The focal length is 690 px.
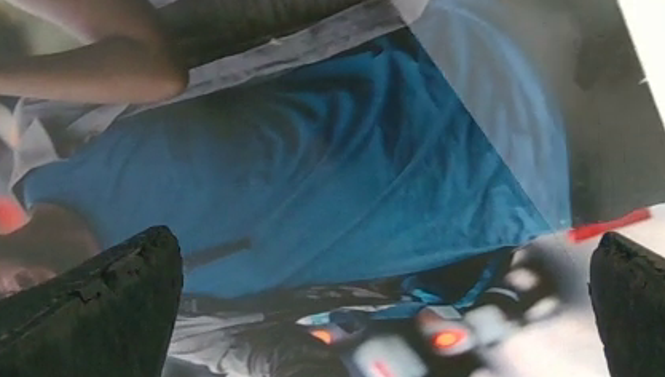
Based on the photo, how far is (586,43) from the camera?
16.4 centimetres

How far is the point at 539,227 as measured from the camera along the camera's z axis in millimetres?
196

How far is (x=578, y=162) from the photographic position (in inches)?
7.21

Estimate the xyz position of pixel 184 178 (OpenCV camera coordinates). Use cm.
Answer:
(-3.9, -0.3, 18.6)

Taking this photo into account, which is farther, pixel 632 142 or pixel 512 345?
pixel 512 345

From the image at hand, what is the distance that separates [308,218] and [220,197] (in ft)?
0.080

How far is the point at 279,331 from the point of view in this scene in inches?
8.56

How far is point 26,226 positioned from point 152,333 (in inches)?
3.03

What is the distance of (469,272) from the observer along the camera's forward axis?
0.205 meters

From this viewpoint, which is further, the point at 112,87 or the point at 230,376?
the point at 230,376

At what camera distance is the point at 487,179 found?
0.611ft

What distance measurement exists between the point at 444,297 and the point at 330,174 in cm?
5.6

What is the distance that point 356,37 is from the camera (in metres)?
0.163

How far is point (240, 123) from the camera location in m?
0.177

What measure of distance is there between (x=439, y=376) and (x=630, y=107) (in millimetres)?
109

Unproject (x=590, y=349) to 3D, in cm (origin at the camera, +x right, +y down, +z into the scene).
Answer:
(8.6, 5.3, 22.5)

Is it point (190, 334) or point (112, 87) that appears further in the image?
point (190, 334)

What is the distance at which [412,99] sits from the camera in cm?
17.3

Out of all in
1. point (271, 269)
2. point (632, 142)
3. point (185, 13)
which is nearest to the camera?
point (185, 13)

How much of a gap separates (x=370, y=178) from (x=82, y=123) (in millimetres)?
74

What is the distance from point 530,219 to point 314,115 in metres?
0.069

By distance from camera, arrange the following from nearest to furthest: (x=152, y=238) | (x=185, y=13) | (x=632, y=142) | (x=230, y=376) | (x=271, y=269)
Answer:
(x=152, y=238), (x=185, y=13), (x=632, y=142), (x=271, y=269), (x=230, y=376)

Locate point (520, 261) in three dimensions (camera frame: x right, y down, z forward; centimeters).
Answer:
(5.6, 2.2, 20.3)
